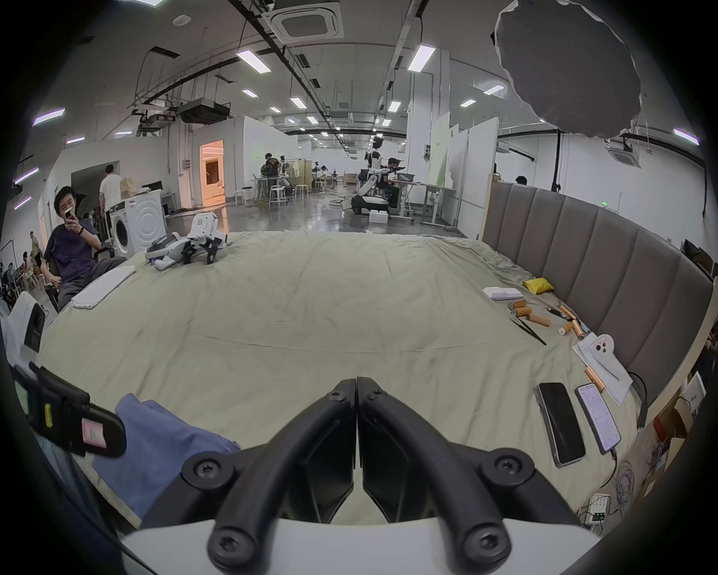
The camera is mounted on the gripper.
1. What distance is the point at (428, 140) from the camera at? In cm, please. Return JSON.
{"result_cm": 446.2}
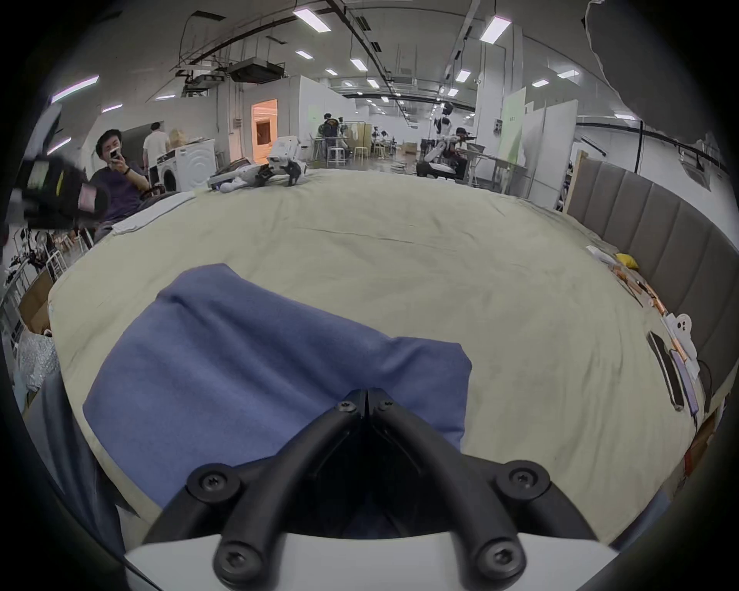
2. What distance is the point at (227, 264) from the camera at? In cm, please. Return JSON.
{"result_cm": 23.8}
